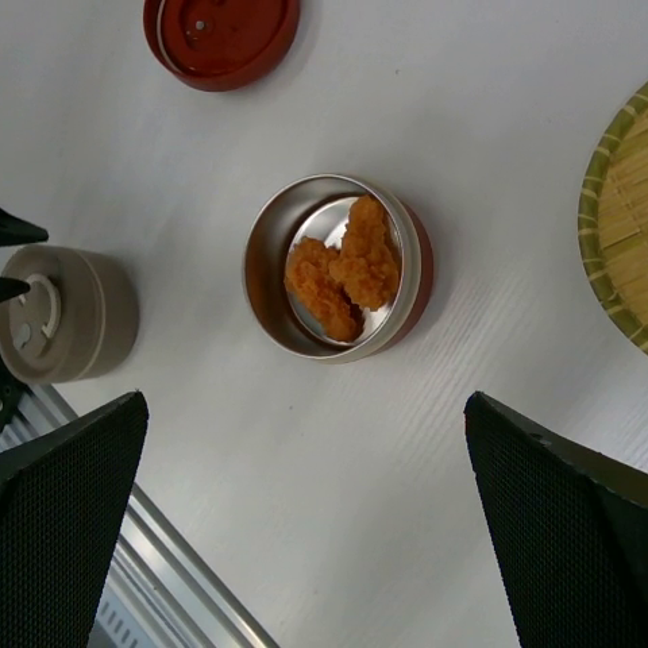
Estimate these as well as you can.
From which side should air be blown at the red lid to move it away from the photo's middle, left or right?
right
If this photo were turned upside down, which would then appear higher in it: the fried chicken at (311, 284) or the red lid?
the fried chicken
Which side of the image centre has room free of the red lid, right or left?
right
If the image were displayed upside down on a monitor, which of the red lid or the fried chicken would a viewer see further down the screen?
the red lid
